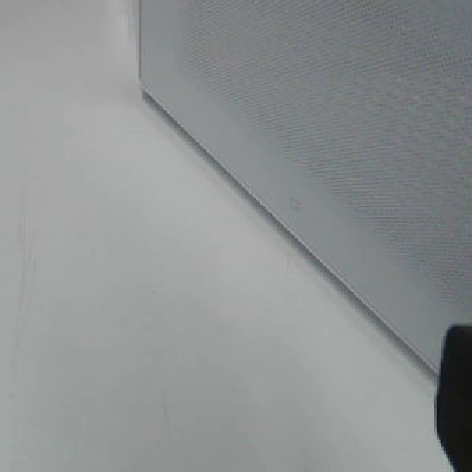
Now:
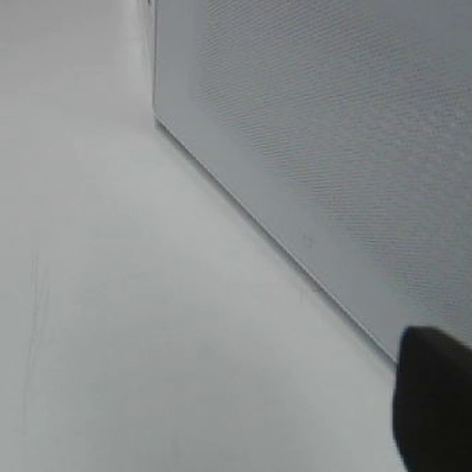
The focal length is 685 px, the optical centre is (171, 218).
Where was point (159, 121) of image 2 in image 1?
[146, 92]
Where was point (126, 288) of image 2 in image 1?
[116, 261]
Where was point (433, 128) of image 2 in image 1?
[424, 85]
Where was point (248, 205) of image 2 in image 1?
[238, 176]
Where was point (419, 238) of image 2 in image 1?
[411, 200]
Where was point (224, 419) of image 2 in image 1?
[217, 388]
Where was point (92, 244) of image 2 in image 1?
[81, 217]
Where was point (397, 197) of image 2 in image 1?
[388, 158]
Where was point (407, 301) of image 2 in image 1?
[398, 265]
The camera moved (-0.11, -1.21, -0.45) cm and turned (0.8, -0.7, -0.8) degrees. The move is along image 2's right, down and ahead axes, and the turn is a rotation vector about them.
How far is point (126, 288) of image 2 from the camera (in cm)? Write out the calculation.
In image 1: (116, 261)
Lens distortion: small
Corrected for the turn = (116, 261) rotated by (-0.8, 0.7, 0.8) degrees = (124, 270)
Shift in y = 270 - 288 = -18 px
Pixels from centre = 270 - 218 = 52 px
Depth = (focal length * move down - pixels from centre * move ahead) / shift = (685 * (-1.21) - 52 * (-0.45)) / (-18) = (-828.85 - (-23.4)) / (-18) = -805.45 / (-18) = 44.7 cm
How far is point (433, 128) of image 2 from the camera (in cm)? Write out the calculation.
In image 1: (424, 85)
Lens distortion: small
Corrected for the turn = (424, 85) rotated by (-0.8, 0.7, 0.8) degrees = (435, 98)
Shift in y = 98 - 128 = -30 px
Pixels from centre = 98 - 218 = -120 px
Depth = (focal length * move down - pixels from centre * move ahead) / shift = (685 * (-1.21) - (-120) * (-0.45)) / (-30) = (-828.85 - 54) / (-30) = -882.85 / (-30) = 29.4 cm
